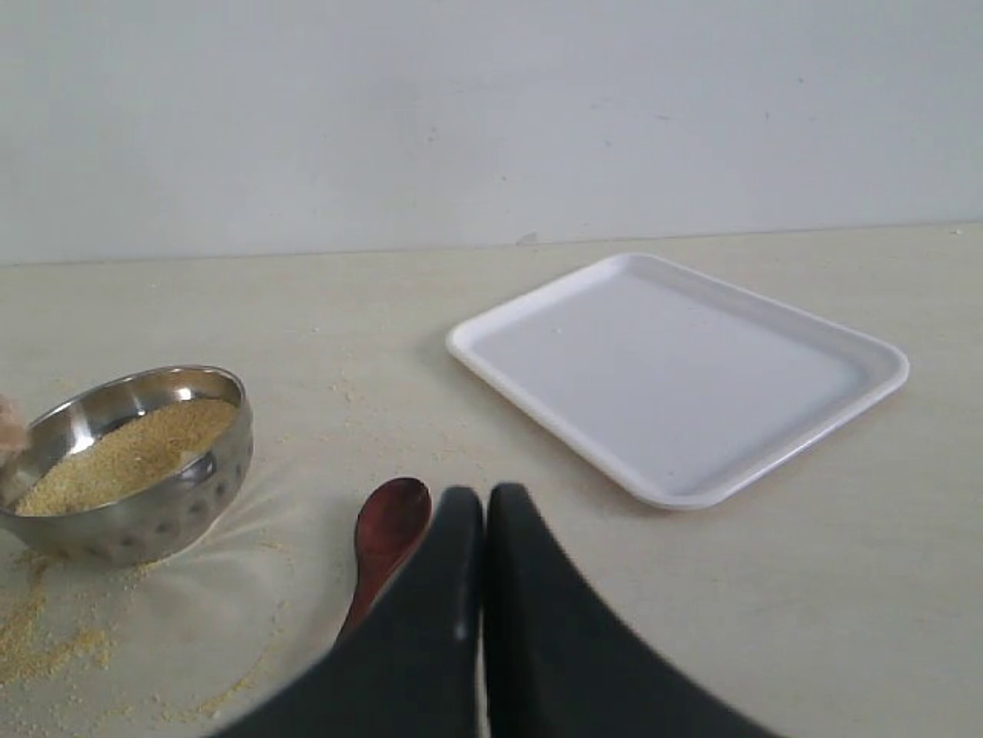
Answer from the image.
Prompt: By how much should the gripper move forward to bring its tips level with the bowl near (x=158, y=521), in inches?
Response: 8.9

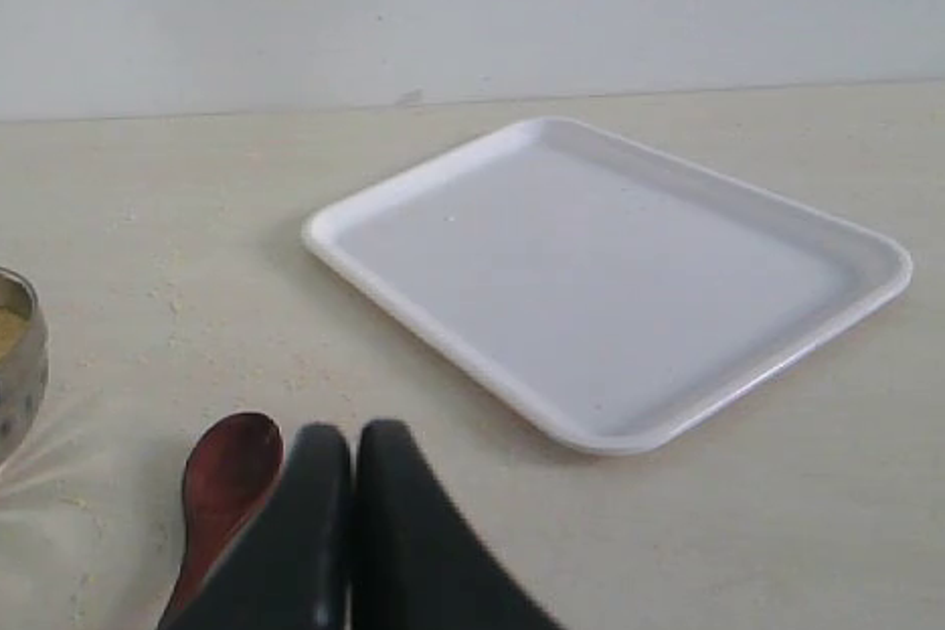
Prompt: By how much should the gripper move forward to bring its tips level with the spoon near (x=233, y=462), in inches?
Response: 9.6

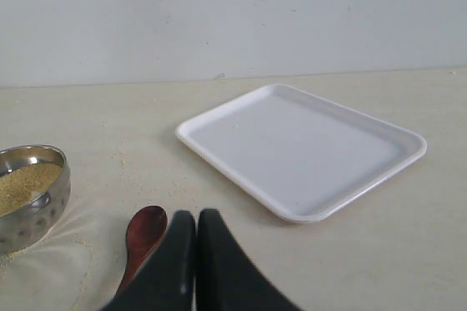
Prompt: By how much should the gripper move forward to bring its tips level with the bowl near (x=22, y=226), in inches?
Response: 9.0

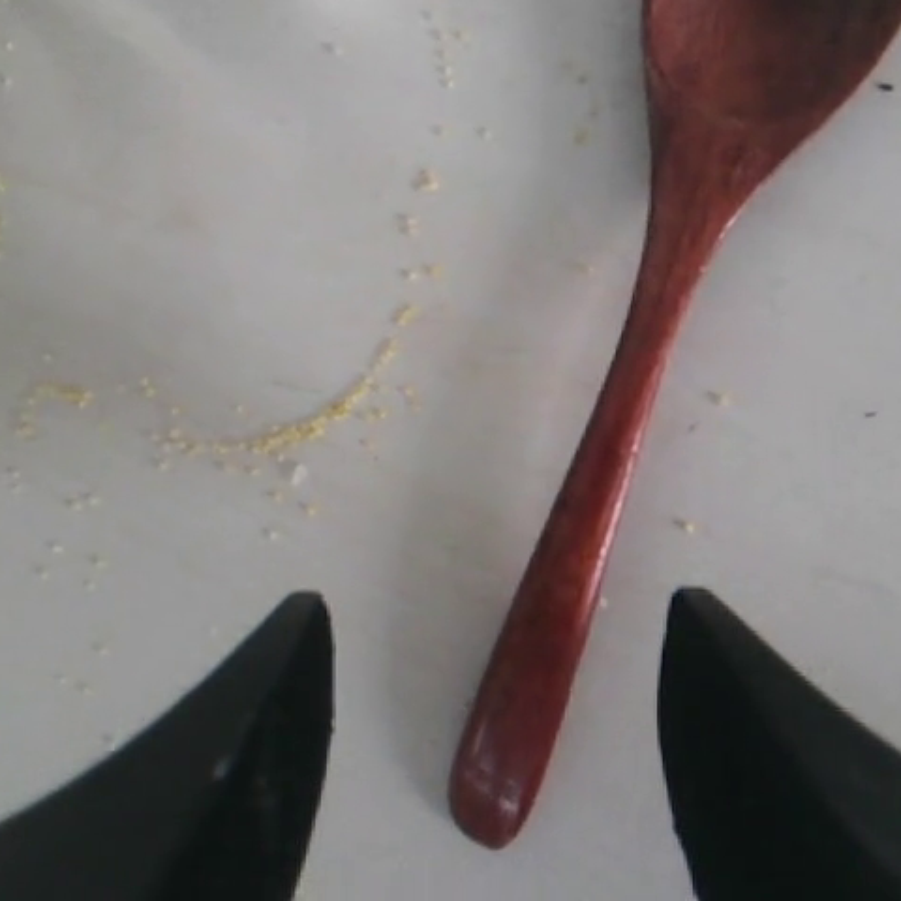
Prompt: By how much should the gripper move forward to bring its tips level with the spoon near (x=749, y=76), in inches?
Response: 2.3

